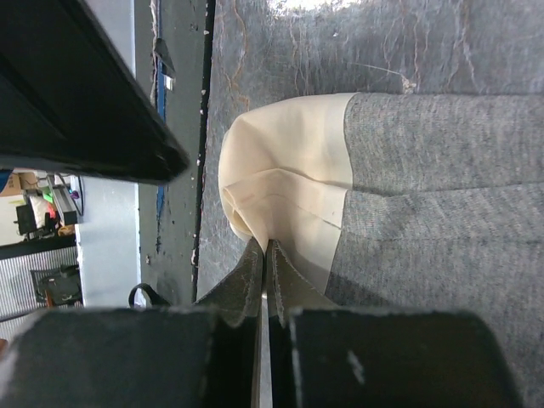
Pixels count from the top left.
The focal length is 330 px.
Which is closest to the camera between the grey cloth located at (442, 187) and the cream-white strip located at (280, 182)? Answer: The grey cloth is the nearer one.
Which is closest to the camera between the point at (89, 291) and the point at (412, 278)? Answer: The point at (412, 278) is the nearer one.
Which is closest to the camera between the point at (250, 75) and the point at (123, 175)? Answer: The point at (123, 175) is the nearer one.
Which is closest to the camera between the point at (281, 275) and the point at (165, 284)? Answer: The point at (281, 275) is the nearer one.
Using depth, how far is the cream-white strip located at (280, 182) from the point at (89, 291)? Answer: About 69.3 cm, straight-line.
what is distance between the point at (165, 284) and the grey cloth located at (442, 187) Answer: Best guess: 25.7 cm.
